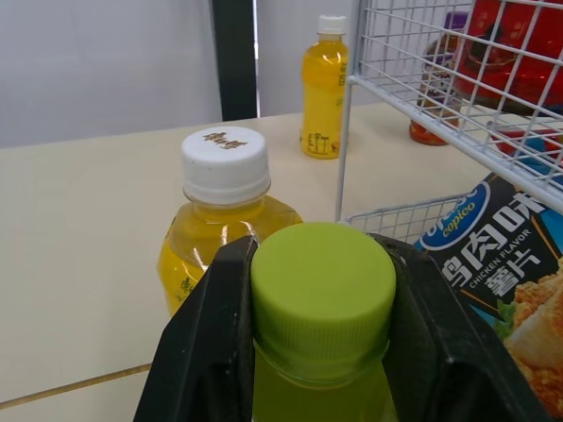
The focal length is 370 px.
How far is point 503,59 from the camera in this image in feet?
0.473

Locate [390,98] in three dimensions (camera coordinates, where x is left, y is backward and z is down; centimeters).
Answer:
(-5.1, -17.4, -5.3)

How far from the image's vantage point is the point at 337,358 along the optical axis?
0.233ft

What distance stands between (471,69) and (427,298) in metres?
0.124

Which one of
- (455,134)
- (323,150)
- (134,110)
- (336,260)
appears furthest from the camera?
(134,110)

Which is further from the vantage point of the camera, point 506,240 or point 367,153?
point 367,153

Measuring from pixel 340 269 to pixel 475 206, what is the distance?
0.165 m

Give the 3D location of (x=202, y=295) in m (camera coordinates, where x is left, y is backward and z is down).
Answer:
(0.015, -0.073, 0.016)

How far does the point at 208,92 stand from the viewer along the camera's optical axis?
27.31 inches

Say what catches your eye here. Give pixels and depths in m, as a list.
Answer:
- white cap (226, 167): 0.116 m

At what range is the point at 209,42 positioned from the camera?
65.0 centimetres

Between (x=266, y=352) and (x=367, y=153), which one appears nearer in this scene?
(x=266, y=352)

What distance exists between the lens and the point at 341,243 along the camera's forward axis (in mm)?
81

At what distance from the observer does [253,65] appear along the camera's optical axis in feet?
2.186

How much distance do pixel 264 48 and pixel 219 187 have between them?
25.02 inches

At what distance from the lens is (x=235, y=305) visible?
0.223 ft

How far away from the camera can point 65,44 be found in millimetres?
578

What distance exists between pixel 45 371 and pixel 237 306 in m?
0.226
